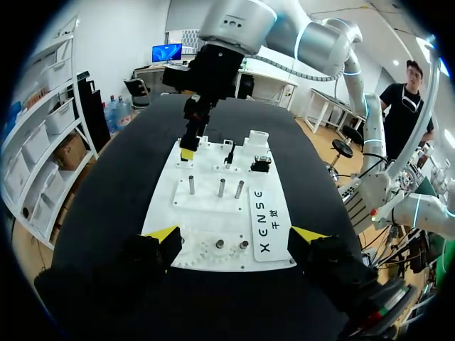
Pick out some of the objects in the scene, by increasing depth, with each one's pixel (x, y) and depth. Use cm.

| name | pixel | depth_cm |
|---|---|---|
| white plastic gear | [190, 254] | 17.8 |
| white assembly board | [236, 218] | 24.0 |
| black office chair | [137, 87] | 82.9 |
| black office chair | [343, 149] | 128.3 |
| black stool | [343, 149] | 128.3 |

